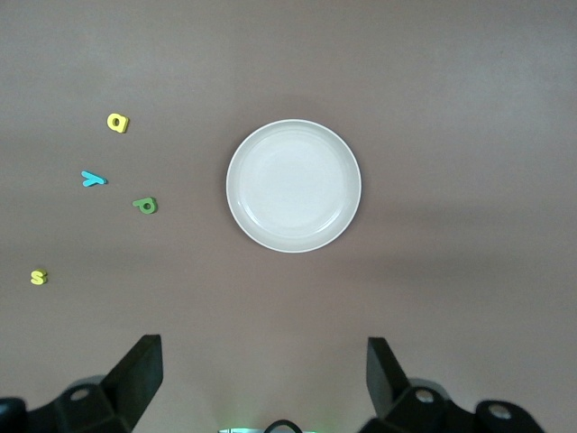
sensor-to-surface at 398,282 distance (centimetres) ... 58
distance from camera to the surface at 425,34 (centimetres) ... 48
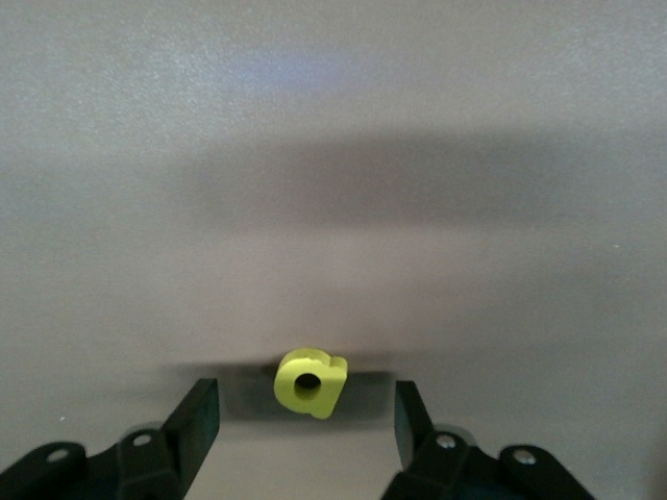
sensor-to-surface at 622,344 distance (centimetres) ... 15
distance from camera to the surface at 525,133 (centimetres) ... 13
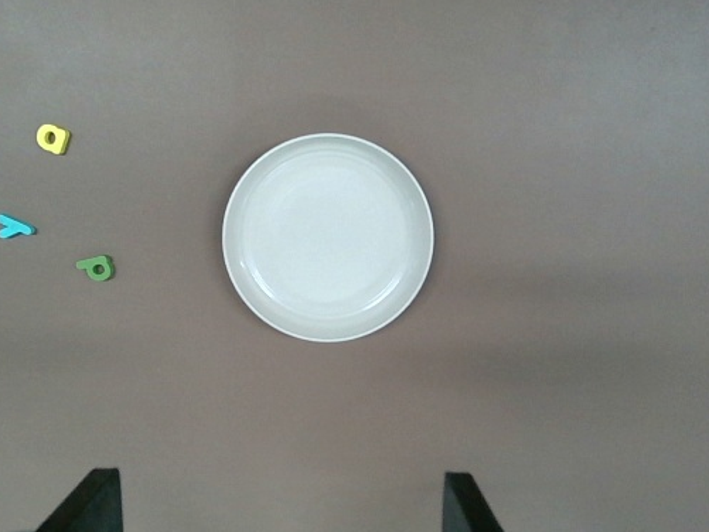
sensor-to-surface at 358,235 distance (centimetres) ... 54
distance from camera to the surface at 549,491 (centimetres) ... 61
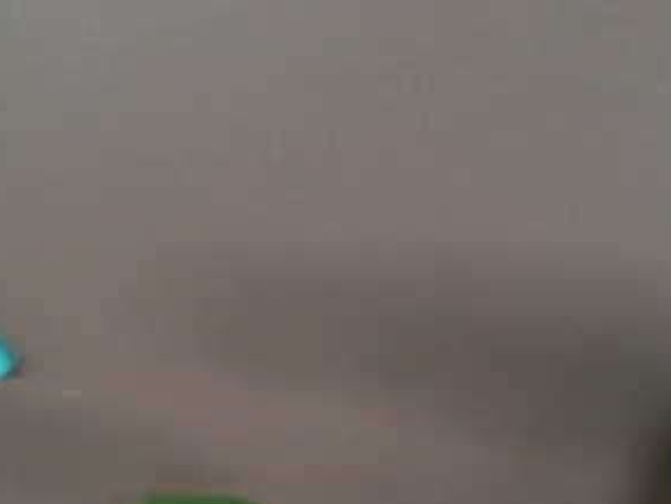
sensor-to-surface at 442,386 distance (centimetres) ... 24
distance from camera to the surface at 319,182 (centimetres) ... 23
